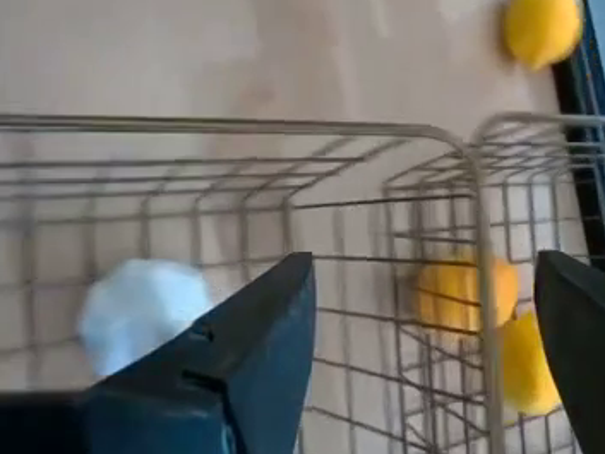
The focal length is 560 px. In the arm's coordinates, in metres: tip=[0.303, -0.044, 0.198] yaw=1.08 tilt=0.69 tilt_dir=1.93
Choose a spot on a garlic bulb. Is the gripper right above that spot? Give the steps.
Garlic bulb: at (144, 309)
Where the gripper would land: (206, 273)
Offset right in the image ≈ -0.028 m
Offset up in the image ≈ -0.015 m
Image right, in the arm's axes = (cos(yaw), sin(yaw)) = (cos(1.08), sin(1.08)) = (0.471, 0.882)
Image up, in the arm's axes = (-sin(yaw), cos(yaw)) = (-0.882, 0.471)
Move = offset right × image right + offset up × image up = -0.028 × (0.471, 0.882) + (-0.015) × (-0.882, 0.471) = (0.000, -0.032) m
New position = tip + move = (0.303, -0.044) + (0.000, -0.032) = (0.303, -0.076) m
Length of the move = √(0.000² + (-0.032)²) = 0.032 m
Lined up (within 0.02 m)? 0.032 ≥ 0.02, so no
